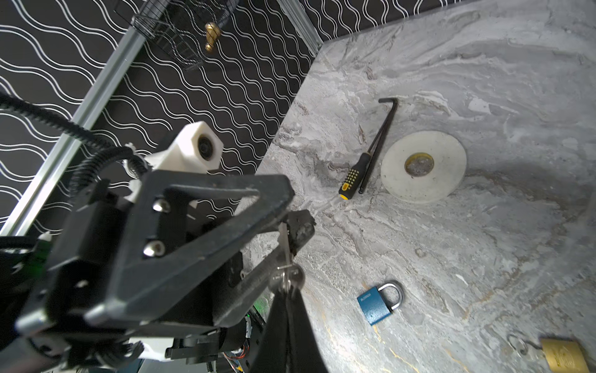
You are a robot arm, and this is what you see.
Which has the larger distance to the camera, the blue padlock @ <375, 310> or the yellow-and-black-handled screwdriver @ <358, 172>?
The yellow-and-black-handled screwdriver
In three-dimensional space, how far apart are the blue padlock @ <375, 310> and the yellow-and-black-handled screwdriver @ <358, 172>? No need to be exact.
~21 centimetres
